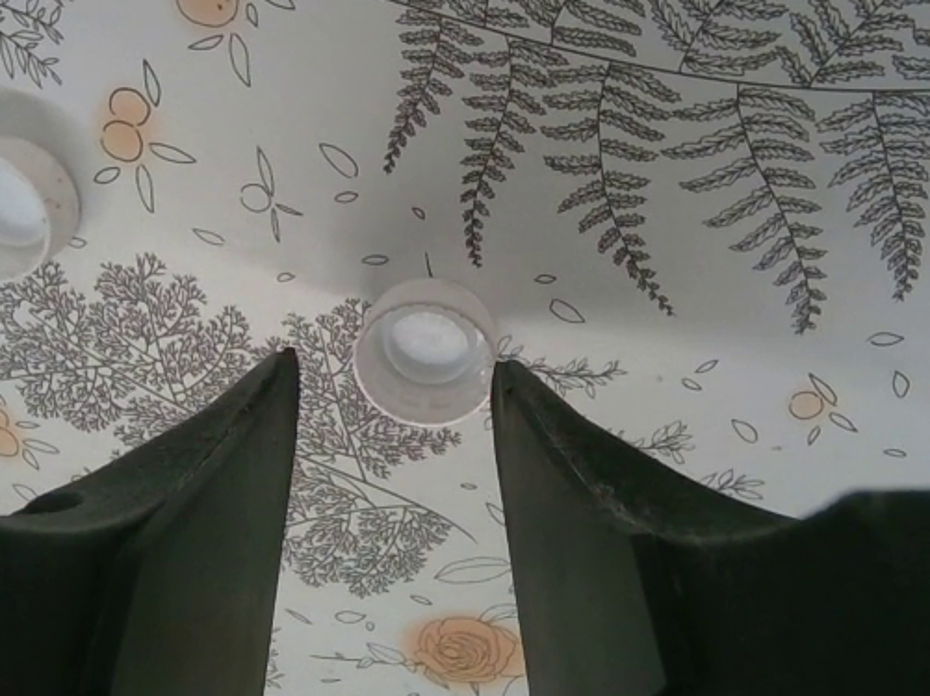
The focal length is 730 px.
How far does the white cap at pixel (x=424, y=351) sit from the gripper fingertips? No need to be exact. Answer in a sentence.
Measured at the fingertips, my distance to the white cap at pixel (x=424, y=351) is 2 cm.
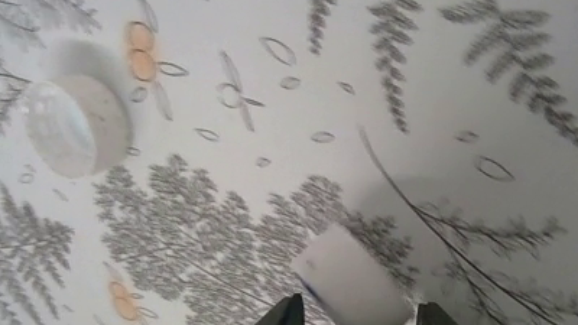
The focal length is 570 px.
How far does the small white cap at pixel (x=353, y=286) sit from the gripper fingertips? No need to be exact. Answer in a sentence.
Measured at the fingertips, my distance to the small white cap at pixel (x=353, y=286) is 1 cm.
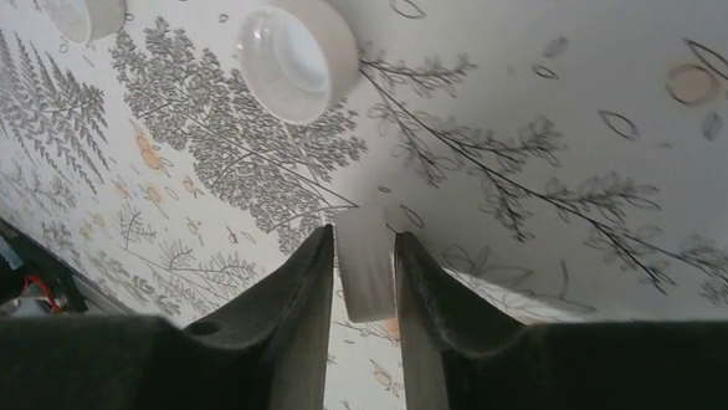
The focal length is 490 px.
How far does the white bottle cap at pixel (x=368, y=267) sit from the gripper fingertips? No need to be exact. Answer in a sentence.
Measured at the fingertips, my distance to the white bottle cap at pixel (x=368, y=267) is 1 cm.
